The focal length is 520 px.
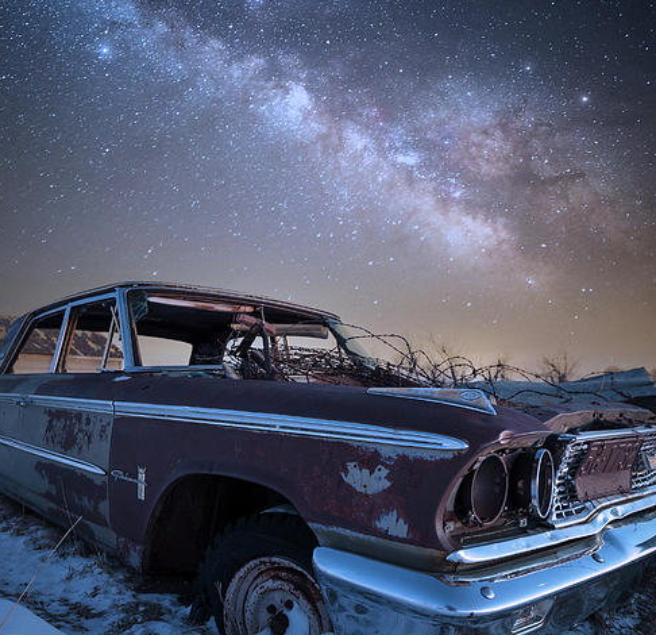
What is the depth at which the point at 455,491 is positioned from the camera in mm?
1737

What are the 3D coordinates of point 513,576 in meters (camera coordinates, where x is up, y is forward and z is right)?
(-0.76, 1.76, 0.54)

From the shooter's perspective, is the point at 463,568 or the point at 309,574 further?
the point at 309,574

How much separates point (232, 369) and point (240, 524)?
29.8 inches

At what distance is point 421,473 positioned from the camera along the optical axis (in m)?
1.71

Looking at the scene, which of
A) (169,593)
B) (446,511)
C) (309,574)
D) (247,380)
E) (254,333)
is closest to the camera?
(446,511)

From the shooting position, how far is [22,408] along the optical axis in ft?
11.7

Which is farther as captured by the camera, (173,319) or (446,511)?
(173,319)

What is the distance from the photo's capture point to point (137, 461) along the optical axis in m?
2.55

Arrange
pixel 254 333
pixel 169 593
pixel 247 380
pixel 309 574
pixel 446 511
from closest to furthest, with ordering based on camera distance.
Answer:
pixel 446 511 < pixel 309 574 < pixel 247 380 < pixel 169 593 < pixel 254 333

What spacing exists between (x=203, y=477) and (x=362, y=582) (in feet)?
3.28

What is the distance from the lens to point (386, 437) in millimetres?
1781

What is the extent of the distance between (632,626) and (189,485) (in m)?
2.21

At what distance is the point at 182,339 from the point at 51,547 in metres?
1.72

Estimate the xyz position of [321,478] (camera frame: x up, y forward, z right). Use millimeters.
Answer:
(-538, 1884, -38)

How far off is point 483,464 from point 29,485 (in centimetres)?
308

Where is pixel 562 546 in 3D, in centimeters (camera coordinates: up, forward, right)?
(-76, 199, 77)

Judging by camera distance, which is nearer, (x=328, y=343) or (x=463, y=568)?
(x=463, y=568)

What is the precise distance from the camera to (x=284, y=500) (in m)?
2.23

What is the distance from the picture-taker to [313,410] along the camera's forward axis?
6.42 feet

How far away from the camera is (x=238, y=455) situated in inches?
83.7

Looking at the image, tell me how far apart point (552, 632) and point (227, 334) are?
275 centimetres

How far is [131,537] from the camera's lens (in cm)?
259
